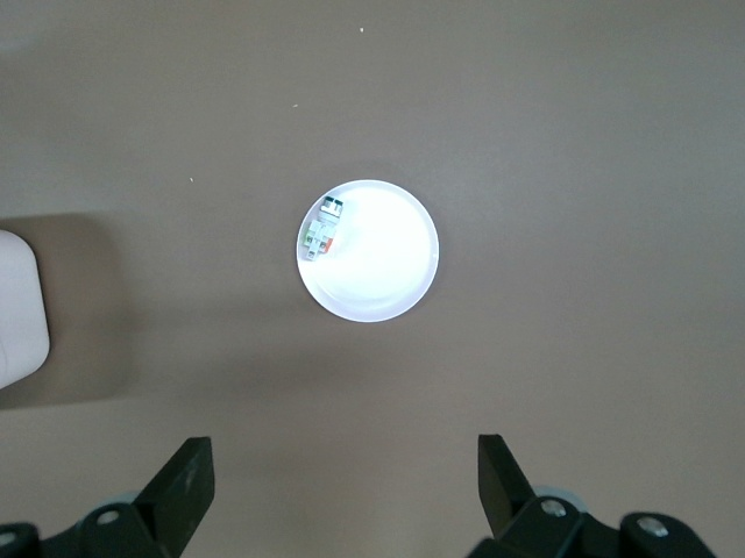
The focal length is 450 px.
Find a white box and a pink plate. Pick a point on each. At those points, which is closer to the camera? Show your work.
White box: at (16, 306), depth ~ 53.8 cm
Pink plate: at (389, 279), depth ~ 60.4 cm
Compare the depths: 53.8 < 60.4
Closer: white box
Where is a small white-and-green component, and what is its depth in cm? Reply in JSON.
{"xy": [318, 233], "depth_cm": 56.6}
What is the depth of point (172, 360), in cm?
61.8
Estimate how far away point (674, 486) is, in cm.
63.6
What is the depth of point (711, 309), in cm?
61.2
